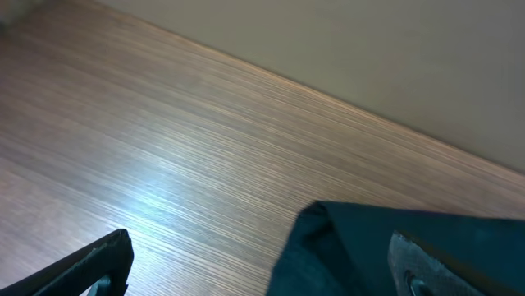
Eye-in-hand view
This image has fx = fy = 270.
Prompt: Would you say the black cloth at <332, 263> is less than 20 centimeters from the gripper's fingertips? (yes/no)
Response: yes

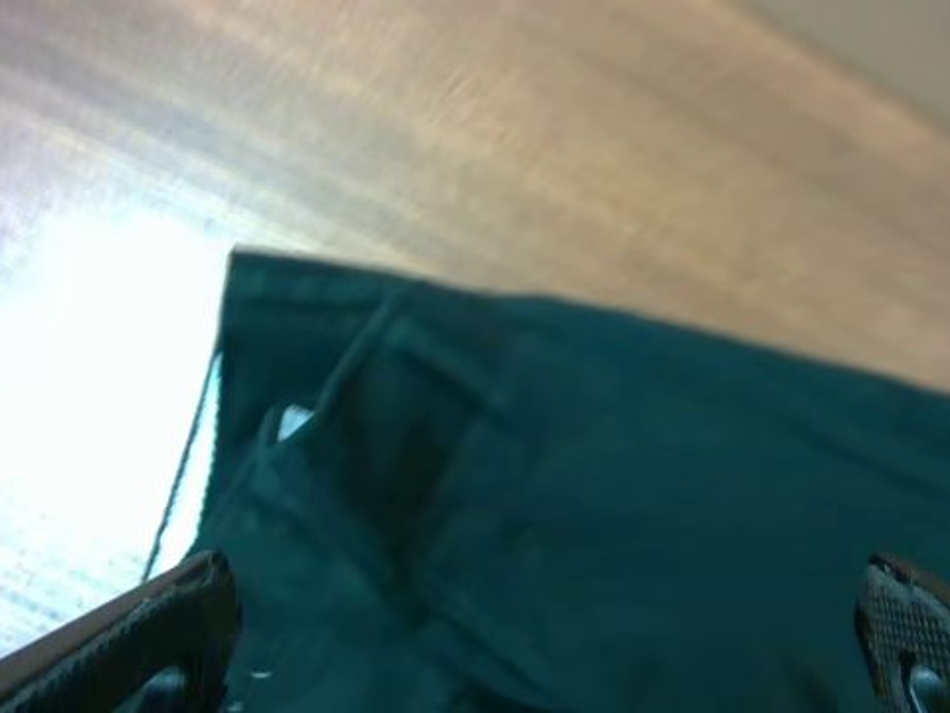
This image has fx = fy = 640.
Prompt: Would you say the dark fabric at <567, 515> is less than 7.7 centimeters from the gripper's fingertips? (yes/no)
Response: no

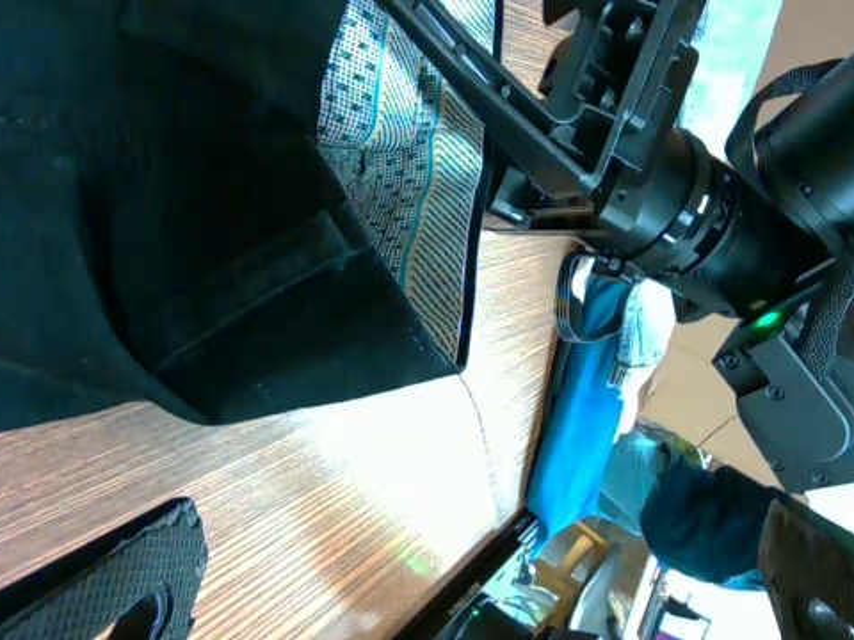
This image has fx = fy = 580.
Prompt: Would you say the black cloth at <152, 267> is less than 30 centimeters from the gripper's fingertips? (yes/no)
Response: yes

